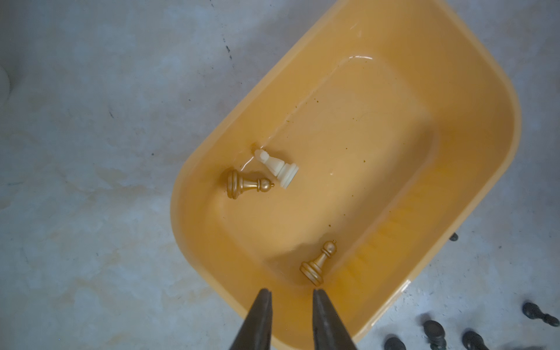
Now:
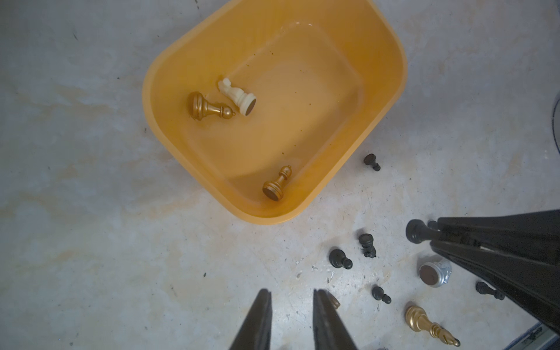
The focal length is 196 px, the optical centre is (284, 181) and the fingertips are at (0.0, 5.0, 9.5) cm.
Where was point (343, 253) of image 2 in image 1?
[402, 343]
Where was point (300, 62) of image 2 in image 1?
[353, 107]
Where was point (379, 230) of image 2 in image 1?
[452, 314]
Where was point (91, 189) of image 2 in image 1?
[134, 273]
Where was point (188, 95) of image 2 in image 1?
[222, 173]
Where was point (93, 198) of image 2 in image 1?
[136, 283]
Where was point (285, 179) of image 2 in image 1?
[329, 258]
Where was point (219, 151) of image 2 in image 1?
[256, 228]
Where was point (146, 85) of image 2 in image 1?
[175, 189]
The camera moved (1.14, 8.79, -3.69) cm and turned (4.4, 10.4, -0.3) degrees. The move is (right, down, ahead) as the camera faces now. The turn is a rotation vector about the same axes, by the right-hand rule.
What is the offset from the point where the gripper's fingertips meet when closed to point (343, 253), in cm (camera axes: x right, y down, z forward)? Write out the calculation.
Match in image 1: (402, 343)
Lens distortion: small
Corrected for the turn = (402, 343) rotated by (-4.4, -10.4, 0.3) degrees = (363, 354)
Parallax in y = 354 - 253 = 101 px
Pixels from centre = 354 - 181 = 173 px
Depth = (focal length * move down - pixels from centre * move ahead) / parallax = (196 * 8.79 - 173 * (-3.69)) / 101 = (1722.84 - (-638.37)) / 101 = 2361.21 / 101 = 23.4 cm
Right of the camera: about 7.1 cm
Down from the camera: about 8.0 cm
Offset = (right, down, depth) - fingertips = (7.1, 8.0, 23.4) - (0.0, 5.0, 9.5) = (7.1, 3.0, 13.9) cm
Is that point where the fingertips would close? no
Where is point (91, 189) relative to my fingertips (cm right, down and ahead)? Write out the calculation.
Match in image 1: (134, 273)
Lens distortion: small
Corrected for the turn = (134, 273) rotated by (-4.4, -10.4, 0.3) degrees = (57, 311)
Parallax in y = 311 - 189 = 122 px
Pixels from centre = 311 - 181 = 130 px
Depth = (focal length * move down - pixels from centre * move ahead) / parallax = (196 * 8.79 - 130 * (-3.69)) / 122 = (1722.84 - (-479.7)) / 122 = 2202.54 / 122 = 18.1 cm
Right of the camera: about -17.9 cm
Down from the camera: about 0.6 cm
Offset = (right, down, depth) - fingertips = (-17.9, 0.6, 18.1) - (0.0, 5.0, 9.5) = (-17.9, -4.4, 8.6) cm
Is that point where the fingertips would close? no
